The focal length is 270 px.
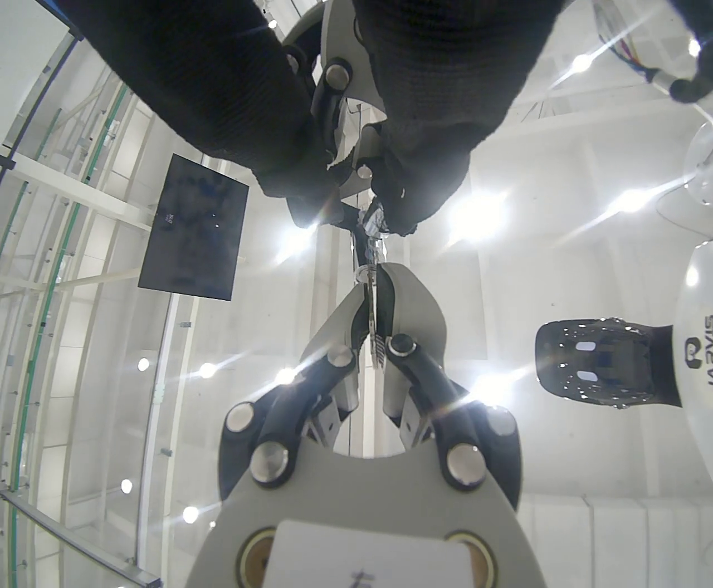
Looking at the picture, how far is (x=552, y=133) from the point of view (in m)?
3.103

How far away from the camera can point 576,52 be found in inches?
114.66

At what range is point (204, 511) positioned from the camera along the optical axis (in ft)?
11.046

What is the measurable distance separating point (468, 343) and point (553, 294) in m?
1.101

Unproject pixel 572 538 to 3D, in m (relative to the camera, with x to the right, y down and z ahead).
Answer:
(2.316, 2.959, 2.750)

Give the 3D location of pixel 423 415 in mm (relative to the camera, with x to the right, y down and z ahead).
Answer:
(16, 38, 74)

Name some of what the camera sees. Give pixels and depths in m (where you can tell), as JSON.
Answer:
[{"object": "flat silver key", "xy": [372, 318], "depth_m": 0.115}, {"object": "lock", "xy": [372, 219]}]

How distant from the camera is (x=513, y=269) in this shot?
10.566ft

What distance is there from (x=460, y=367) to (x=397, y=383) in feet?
12.076

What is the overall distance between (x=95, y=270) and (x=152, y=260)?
2.773m

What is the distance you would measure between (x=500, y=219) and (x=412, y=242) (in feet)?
3.657

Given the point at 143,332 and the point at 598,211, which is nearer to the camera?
the point at 598,211

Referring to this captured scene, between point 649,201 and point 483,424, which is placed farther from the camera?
point 649,201

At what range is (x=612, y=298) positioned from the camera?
279.2cm

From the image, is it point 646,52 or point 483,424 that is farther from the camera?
point 646,52

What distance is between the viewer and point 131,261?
403.5 centimetres

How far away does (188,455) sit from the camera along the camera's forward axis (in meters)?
3.691

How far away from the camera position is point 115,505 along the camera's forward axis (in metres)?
3.600
